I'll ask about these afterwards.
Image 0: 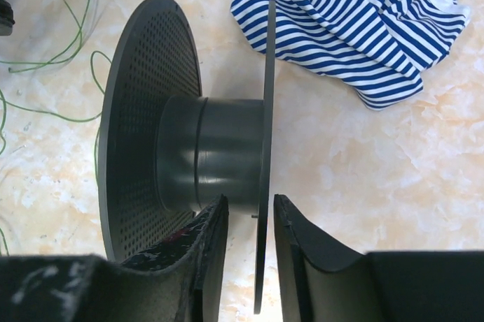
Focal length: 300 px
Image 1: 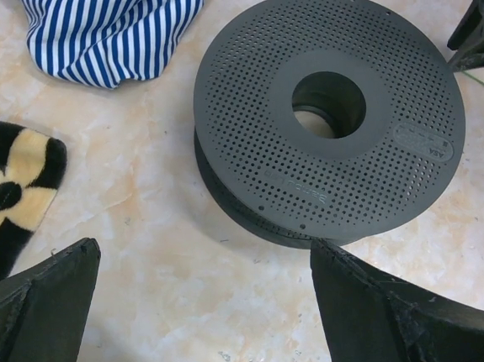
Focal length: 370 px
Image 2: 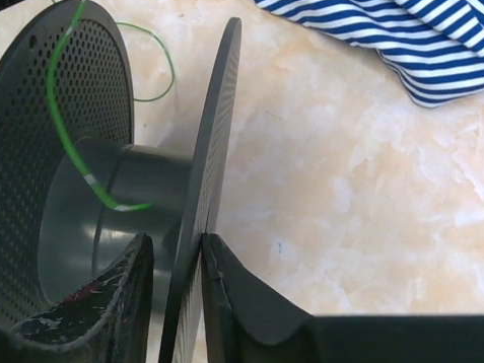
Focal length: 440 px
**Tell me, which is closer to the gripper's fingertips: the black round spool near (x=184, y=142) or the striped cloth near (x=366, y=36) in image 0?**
The black round spool.

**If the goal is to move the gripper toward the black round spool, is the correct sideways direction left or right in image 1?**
Right.

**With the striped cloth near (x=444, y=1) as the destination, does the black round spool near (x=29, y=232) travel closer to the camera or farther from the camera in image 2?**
Farther.

